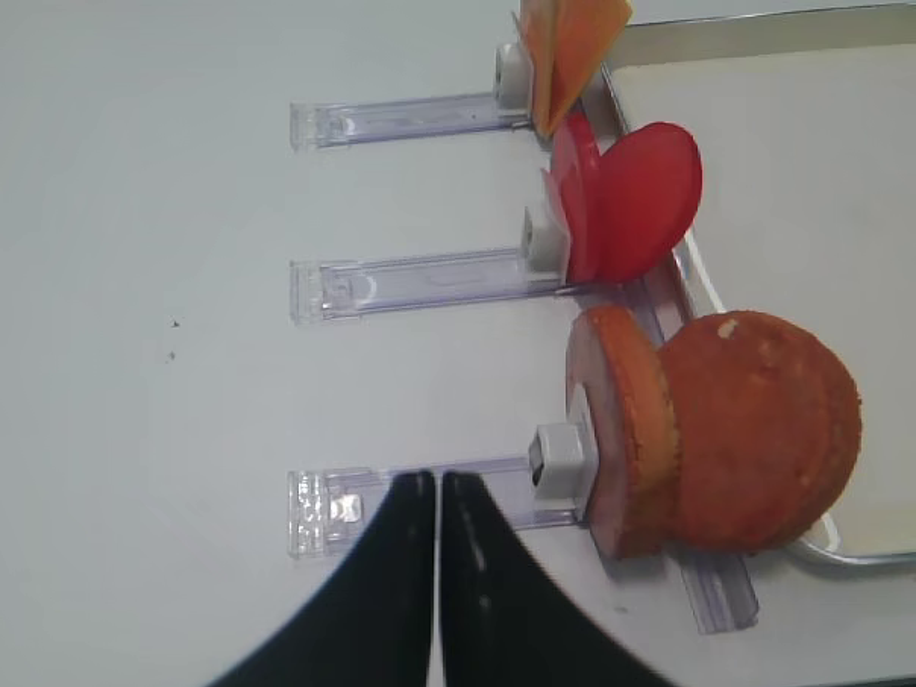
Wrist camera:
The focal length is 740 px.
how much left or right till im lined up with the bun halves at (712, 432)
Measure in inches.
4.3 inches right or so.
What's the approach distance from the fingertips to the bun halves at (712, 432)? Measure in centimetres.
Roughly 15.1 centimetres ahead of the tips.
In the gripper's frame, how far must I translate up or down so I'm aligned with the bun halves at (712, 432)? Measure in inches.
Move the gripper 2.9 inches down.
